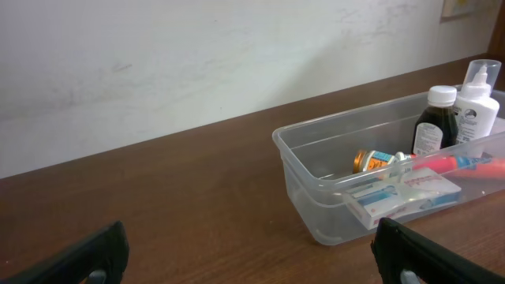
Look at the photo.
> Could you estimate how far the dark bottle located at (x=435, y=129) is from the fingertips of the gripper (cm)? Tell me briefly.
Roughly 36.6 cm.
> Tell me the distance from the viewpoint to the white cap located at (x=443, y=94). Answer in cm. Answer in a sentence.
I'd estimate 33.5 cm.
> Work out how far the white bottle located at (x=476, y=107) is from the camera's viewpoint. Answer in cm. Answer in a sentence.
It's about 33.0 cm away.
> lateral offset of the white cap located at (x=443, y=94) from the gripper fingers (cm)? Tell me briefly.
Close to 25.1 cm to the right.
> Must the end effector translate rightward to align with the white bottle located at (x=476, y=107)? True or false?
true
